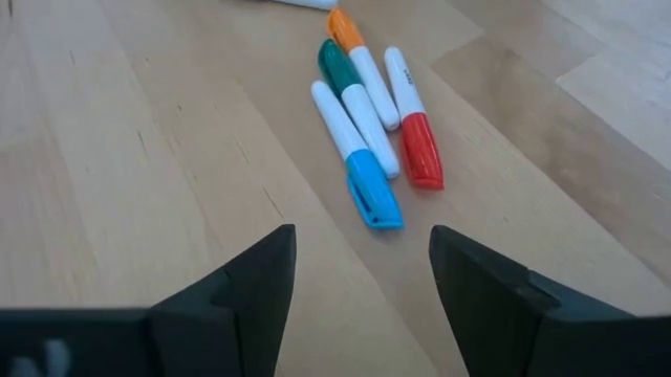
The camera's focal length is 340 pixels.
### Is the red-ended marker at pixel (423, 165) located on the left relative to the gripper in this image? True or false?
False

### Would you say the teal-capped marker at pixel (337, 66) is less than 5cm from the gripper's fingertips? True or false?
False

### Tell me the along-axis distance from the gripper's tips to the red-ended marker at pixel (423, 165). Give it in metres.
0.047

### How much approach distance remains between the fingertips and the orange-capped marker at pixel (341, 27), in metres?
0.115

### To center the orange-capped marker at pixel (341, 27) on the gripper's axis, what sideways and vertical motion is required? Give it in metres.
0.006 left; 0.073 up

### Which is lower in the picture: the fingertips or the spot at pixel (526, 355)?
The spot at pixel (526, 355)

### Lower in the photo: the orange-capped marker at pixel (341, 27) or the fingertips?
The fingertips

